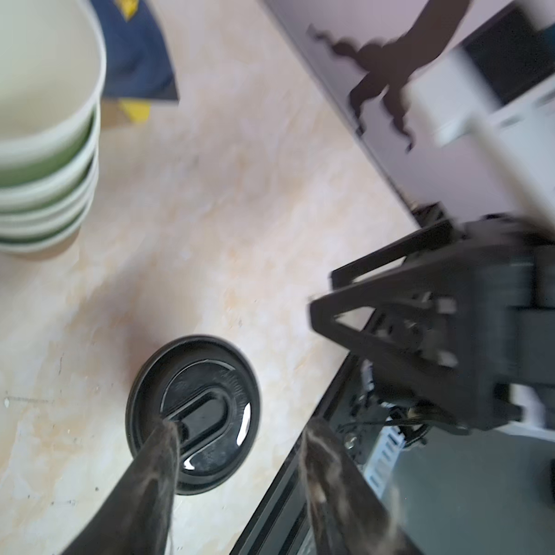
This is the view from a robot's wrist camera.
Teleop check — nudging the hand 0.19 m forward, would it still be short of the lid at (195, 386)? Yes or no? No.
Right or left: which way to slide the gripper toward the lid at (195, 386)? For the lid at (195, 386), it's left.
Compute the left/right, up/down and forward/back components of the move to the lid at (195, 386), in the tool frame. It's 0.025 m to the left, 0.060 m down and 0.078 m forward in the gripper's frame.
